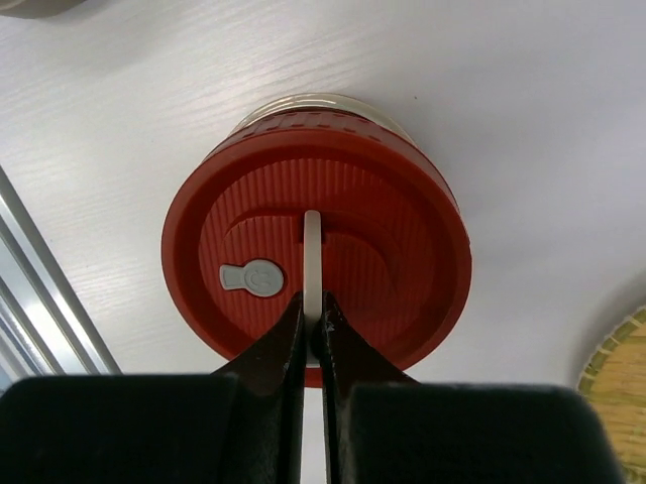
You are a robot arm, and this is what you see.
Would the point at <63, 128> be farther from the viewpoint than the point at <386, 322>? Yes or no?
Yes.

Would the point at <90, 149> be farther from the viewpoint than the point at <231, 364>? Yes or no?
Yes.

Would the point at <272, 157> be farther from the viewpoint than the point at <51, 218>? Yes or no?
No.

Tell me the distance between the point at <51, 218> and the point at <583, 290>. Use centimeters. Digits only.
35.2

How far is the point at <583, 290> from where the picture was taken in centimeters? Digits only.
24.5

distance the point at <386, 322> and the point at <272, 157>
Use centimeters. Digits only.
7.8

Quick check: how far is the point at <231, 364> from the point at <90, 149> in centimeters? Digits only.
22.3

